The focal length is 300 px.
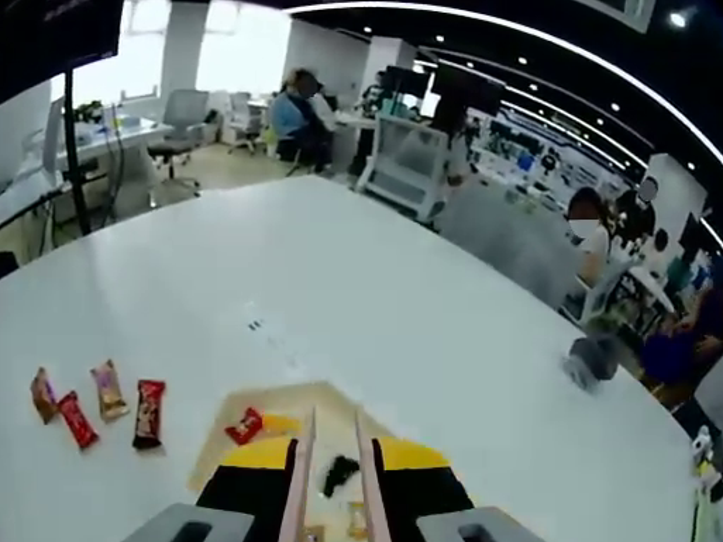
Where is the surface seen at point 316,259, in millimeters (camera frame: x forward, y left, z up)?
(586, 89, 23)

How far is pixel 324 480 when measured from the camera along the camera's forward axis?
249mm

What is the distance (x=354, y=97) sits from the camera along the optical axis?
5.706 metres

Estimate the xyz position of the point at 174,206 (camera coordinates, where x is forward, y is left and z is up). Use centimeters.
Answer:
(65.2, 47.8, 18.1)

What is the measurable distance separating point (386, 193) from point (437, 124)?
0.547m

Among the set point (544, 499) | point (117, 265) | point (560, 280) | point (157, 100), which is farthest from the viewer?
point (157, 100)

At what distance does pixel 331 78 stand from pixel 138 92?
3.648 m

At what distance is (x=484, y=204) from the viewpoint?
85.8 cm

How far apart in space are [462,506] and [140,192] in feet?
9.506

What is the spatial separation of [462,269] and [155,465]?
0.714 metres

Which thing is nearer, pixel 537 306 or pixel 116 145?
pixel 537 306

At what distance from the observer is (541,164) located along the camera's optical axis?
4.726m

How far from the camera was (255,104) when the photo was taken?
358.4 cm

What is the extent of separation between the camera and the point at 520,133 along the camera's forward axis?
15.999 ft

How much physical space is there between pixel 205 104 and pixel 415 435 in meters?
2.946

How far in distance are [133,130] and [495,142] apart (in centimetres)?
592.7

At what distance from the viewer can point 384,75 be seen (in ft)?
10.637

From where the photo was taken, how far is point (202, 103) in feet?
7.100

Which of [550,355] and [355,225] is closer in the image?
[550,355]

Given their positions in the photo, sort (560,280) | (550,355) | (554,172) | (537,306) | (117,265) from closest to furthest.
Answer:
(117,265)
(550,355)
(537,306)
(560,280)
(554,172)

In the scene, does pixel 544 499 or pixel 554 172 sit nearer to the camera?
pixel 544 499

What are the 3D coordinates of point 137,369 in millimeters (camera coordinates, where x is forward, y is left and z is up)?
(288, 286, -121)

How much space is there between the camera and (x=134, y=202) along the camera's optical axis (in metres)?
2.011
